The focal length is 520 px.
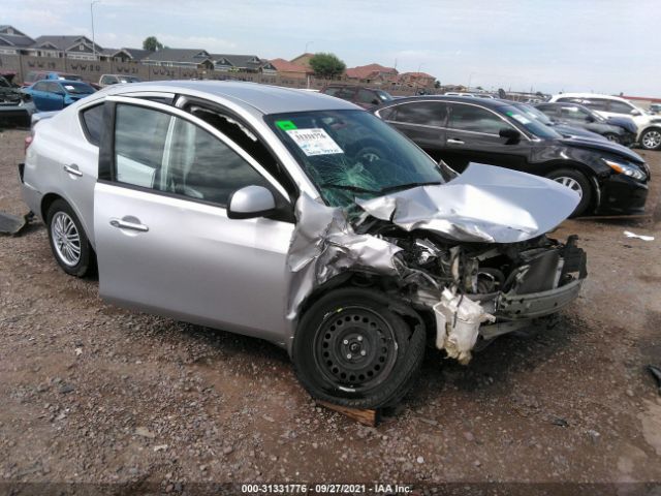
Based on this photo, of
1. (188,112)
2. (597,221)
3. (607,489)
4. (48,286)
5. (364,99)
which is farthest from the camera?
(364,99)

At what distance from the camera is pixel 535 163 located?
7648 millimetres

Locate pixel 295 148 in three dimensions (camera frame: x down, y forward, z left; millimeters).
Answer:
(-604, 3158, 210)

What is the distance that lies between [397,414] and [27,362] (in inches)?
94.7

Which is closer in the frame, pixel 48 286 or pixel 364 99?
pixel 48 286

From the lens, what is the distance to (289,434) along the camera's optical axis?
9.30 feet

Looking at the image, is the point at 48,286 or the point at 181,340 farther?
the point at 48,286

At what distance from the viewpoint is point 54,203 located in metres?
4.52

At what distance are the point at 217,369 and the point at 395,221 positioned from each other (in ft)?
5.05

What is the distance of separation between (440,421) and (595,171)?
18.9ft

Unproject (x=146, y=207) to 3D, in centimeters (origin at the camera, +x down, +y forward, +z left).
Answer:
(-26, 331, 117)

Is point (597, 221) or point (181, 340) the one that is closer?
point (181, 340)

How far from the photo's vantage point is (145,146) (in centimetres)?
351

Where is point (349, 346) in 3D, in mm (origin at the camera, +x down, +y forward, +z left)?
(554, 2930, -107)

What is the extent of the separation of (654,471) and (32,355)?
3.76 meters

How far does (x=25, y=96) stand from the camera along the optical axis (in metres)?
16.0

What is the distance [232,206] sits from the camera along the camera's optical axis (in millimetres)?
2838

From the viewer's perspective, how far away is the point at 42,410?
295 centimetres

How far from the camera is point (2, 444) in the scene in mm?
2662

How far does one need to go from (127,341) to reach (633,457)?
3234mm

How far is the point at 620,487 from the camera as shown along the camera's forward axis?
2562 millimetres

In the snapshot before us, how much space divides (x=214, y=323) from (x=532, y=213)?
2.05m

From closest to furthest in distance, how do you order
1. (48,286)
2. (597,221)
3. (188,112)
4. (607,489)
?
(607,489) < (188,112) < (48,286) < (597,221)
